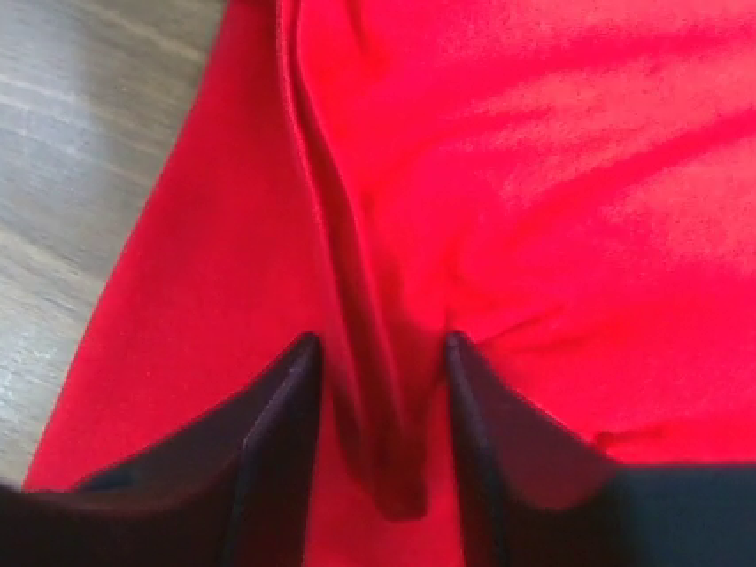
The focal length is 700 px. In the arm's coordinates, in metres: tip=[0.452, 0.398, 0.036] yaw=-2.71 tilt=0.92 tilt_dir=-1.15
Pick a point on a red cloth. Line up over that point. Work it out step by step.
Red cloth: pixel (602, 100)
Going straight down, the gripper lands at: (380, 346)
Gap right in the picture: about 0.049 m
Gap up in the picture: about 0.053 m
Picture right, in the arm's axes = (cos(yaw), sin(yaw)) = (cos(-2.71), sin(-2.71)) = (-0.908, -0.418)
Picture up, in the arm's axes = (-sin(yaw), cos(yaw)) = (0.418, -0.908)
Move = gap right * picture right + gap up * picture up = 0.049 * (-0.908, -0.418) + 0.053 * (0.418, -0.908) = (-0.022, -0.069) m
New position = tip + move = (0.452, 0.398) + (-0.022, -0.069) = (0.430, 0.329) m
Length of the move = sqrt((-0.022)^2 + (-0.069)^2) = 0.072 m
Lined up already (within 0.02 m)? 0.072 >= 0.02, so no
